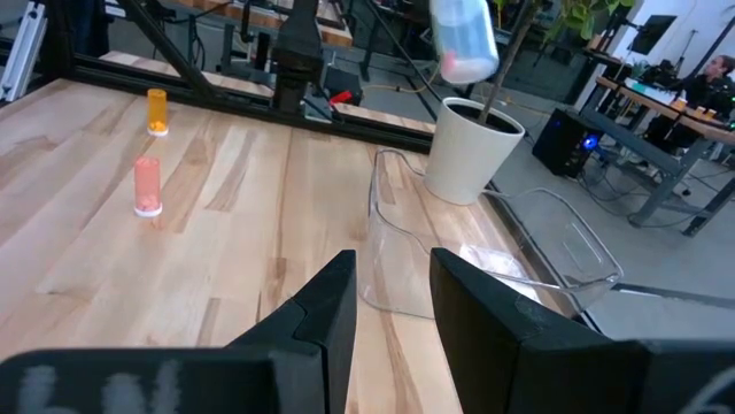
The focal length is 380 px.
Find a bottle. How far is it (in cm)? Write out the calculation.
Pixel: (463, 38)
Opposite edges: (436, 44), (492, 33)
Apparent span = √((492 - 436)² + (44 - 33)²) = 57 px
Real span ≈ 3.2 cm
Distance = focal length × real span / apparent span = 380 × 3.2 / 57 = 21.3 cm
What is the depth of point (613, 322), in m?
1.864
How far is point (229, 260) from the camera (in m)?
0.380
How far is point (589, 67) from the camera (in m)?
4.607
